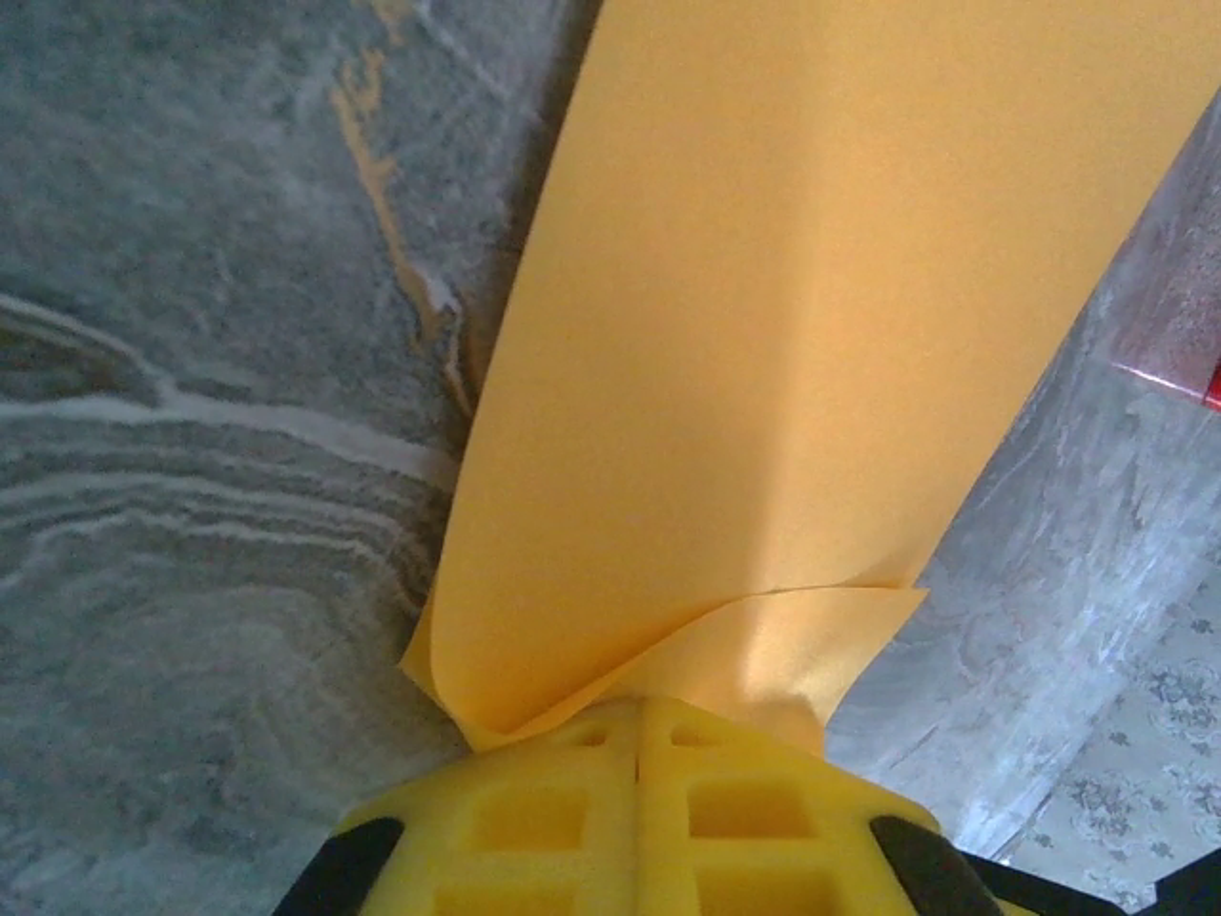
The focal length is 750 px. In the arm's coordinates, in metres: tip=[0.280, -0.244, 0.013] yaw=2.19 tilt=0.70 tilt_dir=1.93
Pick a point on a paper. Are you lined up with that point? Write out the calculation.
Paper: pixel (828, 224)
Spot straight below the gripper: (622, 732)
Gap right in the image ~ 0.022 m
Gap up in the image ~ 0.060 m
Image right, in the arm's axes = (cos(yaw), sin(yaw)) = (cos(2.19), sin(2.19)) = (-0.580, 0.814)
Image up, in the arm's axes = (-sin(yaw), cos(yaw)) = (-0.814, -0.580)
Move = gap right * image right + gap up * image up = 0.022 * (-0.580, 0.814) + 0.060 * (-0.814, -0.580) = (-0.062, -0.017) m
Goal = tip + move = (0.280, -0.244) + (-0.062, -0.017) = (0.218, -0.261) m
Length of the move = sqrt((-0.062)**2 + (-0.017)**2) = 0.064 m
Lined up (within 0.02 m)? 0.064 >= 0.02, so no
